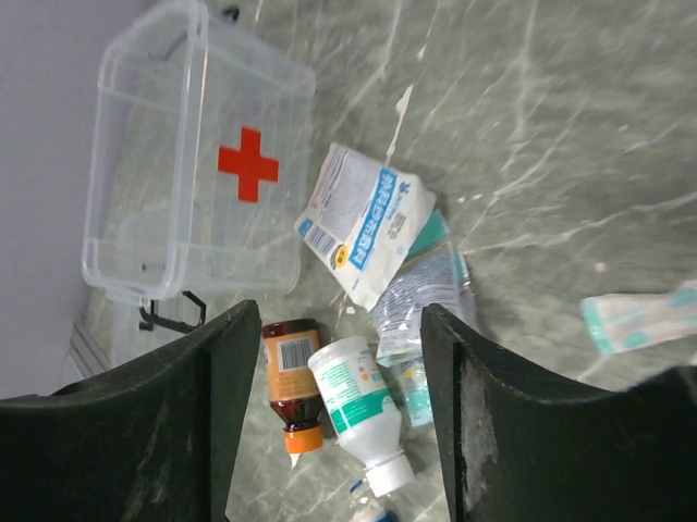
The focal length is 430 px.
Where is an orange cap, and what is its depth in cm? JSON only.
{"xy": [303, 440], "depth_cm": 31.7}
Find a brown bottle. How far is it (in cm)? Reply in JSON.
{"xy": [291, 342], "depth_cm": 32.5}
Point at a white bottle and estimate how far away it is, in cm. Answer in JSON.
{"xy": [364, 413], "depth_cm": 27.3}
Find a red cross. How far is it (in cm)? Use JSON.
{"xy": [245, 162], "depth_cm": 32.5}
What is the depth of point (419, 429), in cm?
29.1
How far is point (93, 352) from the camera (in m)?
0.659
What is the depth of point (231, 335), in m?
0.111
